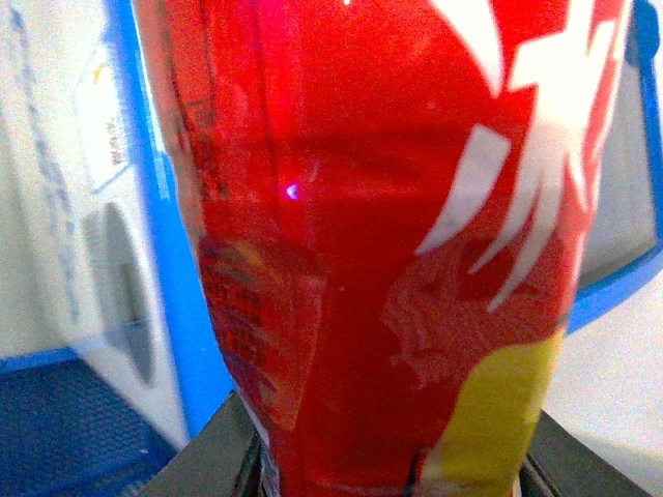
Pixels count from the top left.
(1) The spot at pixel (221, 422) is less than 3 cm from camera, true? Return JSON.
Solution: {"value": false}
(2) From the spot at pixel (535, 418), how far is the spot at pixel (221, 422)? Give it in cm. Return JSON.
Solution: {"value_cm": 5.4}
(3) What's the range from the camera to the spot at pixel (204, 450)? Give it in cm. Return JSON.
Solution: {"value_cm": 6.5}
